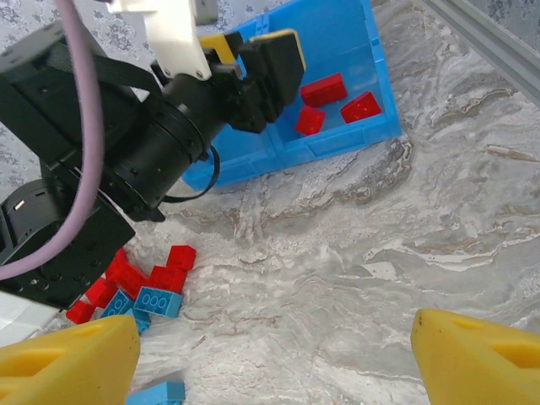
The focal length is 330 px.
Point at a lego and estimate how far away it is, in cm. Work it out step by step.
Location: (310, 122)
Edge pixels: (299, 117), (322, 126)
Span in the image = √((322 − 299)² + (126 − 117)²) = 25 px
Physical span ≈ 3.5 cm
Depth = focal length × physical span ÷ span in the image = 330 × 3.5 ÷ 25 = 46.2 cm
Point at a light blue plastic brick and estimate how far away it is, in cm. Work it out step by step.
Location: (156, 301)
Edge pixels: (156, 313), (161, 290)
Span in the image = √((161 − 156)² + (313 − 290)²) = 24 px
Physical span ≈ 3.1 cm
Depth = focal length × physical span ÷ span in the image = 330 × 3.1 ÷ 24 = 42.6 cm
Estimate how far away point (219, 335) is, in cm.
40.0
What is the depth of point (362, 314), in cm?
34.0
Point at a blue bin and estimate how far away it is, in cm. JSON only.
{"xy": [336, 29], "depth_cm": 51.2}
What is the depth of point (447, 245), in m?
0.335
